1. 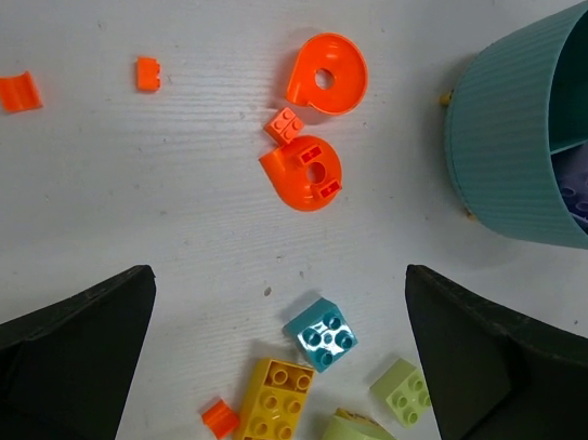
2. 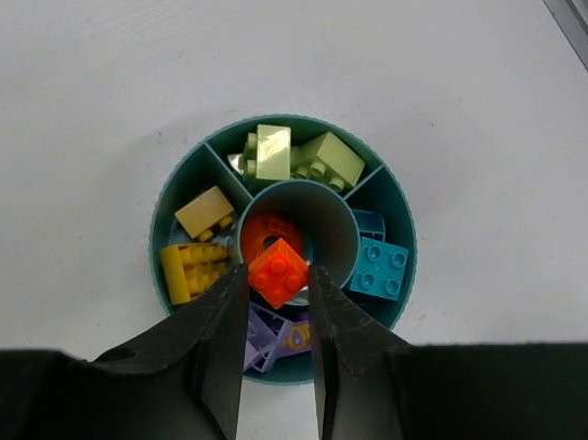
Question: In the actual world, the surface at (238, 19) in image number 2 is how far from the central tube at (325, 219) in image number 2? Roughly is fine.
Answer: 20 centimetres

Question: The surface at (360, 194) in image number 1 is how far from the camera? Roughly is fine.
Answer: 28 centimetres

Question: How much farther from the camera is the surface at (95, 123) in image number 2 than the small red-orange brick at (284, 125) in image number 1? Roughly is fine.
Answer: 6 centimetres

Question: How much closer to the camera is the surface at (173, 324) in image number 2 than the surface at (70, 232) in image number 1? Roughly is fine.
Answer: 13 centimetres

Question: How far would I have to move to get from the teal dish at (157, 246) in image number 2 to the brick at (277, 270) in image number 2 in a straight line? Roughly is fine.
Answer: 11 centimetres

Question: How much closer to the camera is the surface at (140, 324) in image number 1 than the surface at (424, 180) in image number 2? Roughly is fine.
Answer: 22 centimetres

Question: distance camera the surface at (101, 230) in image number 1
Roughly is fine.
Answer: 22 centimetres

